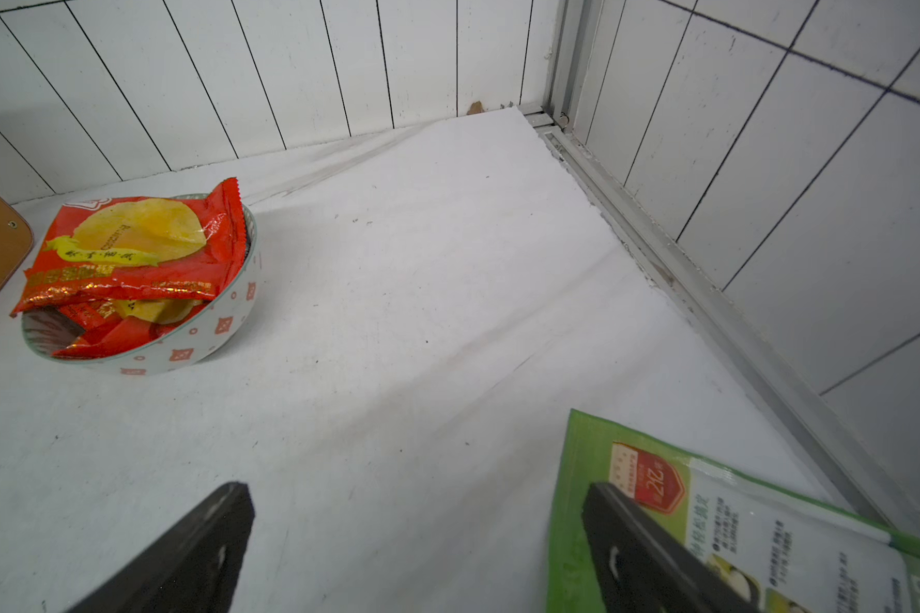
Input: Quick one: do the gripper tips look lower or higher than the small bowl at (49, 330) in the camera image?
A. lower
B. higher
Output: A
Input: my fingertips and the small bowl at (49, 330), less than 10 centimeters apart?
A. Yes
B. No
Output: B
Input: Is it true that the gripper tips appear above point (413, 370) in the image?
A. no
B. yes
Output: A
